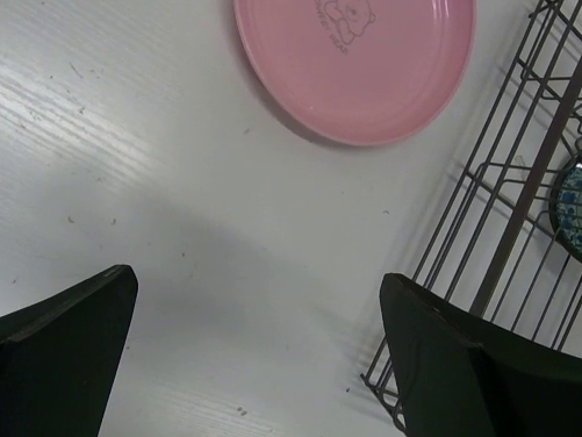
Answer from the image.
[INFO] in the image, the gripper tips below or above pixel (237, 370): above
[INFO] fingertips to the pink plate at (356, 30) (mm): 263
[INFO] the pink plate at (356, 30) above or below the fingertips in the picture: above
